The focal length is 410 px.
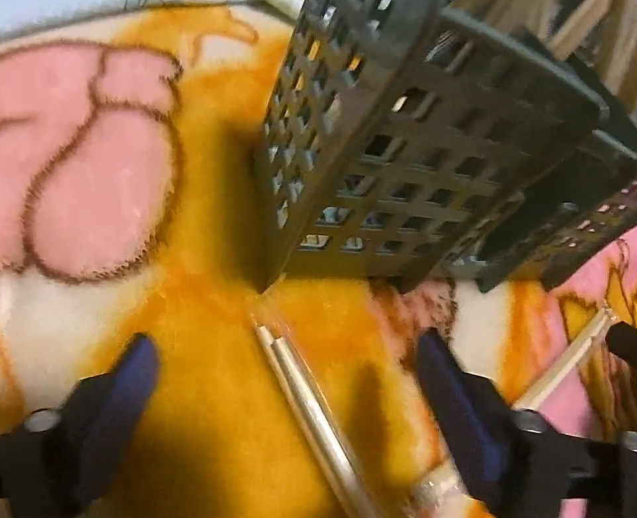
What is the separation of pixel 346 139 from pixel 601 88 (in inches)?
4.52

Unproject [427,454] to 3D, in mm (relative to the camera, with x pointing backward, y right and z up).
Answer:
(-133, 41, -71)

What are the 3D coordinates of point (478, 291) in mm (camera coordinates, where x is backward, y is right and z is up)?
(-181, 75, -15)

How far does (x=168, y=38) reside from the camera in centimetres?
18.3

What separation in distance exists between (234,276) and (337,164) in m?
0.060

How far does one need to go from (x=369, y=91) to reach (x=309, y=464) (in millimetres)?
106

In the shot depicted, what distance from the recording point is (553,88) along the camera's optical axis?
3.02 inches

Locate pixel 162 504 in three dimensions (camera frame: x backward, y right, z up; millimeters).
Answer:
(-94, -42, -70)

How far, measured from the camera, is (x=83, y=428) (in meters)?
0.067

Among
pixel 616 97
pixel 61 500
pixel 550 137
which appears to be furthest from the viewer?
pixel 616 97

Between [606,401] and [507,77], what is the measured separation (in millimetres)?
215

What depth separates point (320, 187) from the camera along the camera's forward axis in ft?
0.340

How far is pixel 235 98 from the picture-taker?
178 mm

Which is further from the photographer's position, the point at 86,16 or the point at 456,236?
the point at 86,16

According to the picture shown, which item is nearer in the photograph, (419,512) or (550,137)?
(550,137)

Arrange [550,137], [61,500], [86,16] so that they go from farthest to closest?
[86,16] → [550,137] → [61,500]

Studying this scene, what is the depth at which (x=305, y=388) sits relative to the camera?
0.402 feet

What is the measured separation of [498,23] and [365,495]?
150mm

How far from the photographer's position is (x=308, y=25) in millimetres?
112

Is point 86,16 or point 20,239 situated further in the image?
point 86,16

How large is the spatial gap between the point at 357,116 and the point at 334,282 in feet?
0.257

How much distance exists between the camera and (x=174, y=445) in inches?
4.08

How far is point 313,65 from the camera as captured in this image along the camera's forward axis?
0.349 feet
